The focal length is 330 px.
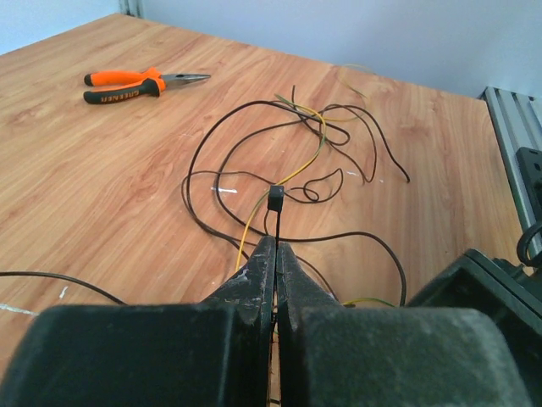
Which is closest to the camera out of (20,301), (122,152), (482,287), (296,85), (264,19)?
(482,287)

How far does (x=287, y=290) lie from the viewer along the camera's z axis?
0.295 feet

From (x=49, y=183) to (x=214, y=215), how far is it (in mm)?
160

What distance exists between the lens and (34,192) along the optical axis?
0.296 meters

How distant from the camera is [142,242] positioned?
0.890 ft

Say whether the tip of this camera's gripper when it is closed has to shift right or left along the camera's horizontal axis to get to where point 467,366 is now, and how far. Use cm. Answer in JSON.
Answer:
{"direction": "right", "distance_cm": 1.9}

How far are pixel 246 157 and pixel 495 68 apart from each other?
0.498m

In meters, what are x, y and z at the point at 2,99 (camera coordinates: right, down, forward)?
(-0.330, -0.129, 0.395)

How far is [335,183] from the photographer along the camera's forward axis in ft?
1.151

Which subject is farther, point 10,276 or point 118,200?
point 118,200

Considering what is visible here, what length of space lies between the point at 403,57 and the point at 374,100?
16.7 centimetres

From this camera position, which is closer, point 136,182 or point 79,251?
point 79,251

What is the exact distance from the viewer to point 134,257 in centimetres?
26.1

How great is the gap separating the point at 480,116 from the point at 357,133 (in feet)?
0.739

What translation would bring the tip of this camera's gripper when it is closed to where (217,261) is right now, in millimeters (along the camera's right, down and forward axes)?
(-47, 26, 118)

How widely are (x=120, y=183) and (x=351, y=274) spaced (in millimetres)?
230

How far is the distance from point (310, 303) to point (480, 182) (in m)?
0.383

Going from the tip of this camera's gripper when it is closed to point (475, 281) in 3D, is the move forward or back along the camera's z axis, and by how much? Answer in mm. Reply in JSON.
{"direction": "back", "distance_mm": 23}

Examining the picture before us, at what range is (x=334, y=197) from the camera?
0.335 metres

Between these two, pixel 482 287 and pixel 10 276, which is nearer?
pixel 482 287

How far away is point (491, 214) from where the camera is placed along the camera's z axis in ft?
1.127

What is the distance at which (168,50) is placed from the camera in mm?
548

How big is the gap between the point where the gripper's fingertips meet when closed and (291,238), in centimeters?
14.1

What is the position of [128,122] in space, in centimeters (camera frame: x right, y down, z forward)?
(-17.5, -9.9, 38.9)

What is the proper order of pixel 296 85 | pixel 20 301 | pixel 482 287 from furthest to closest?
pixel 296 85 → pixel 20 301 → pixel 482 287

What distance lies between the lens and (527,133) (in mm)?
485

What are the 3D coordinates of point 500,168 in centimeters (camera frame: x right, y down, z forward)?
(28.0, -4.8, 40.7)
